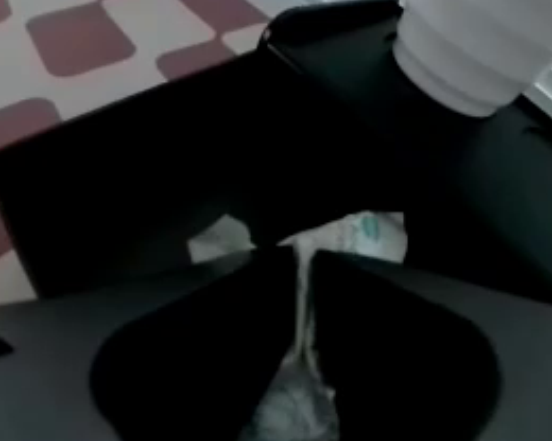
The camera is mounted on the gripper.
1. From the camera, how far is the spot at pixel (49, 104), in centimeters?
16.7 centimeters
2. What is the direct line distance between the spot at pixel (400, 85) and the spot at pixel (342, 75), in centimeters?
3.5 centimeters
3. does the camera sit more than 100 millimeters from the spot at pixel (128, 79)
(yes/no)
yes
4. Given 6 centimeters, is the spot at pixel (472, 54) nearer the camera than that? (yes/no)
no
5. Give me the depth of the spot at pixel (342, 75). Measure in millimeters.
142 millimeters
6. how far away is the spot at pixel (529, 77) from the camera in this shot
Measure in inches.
4.6 inches
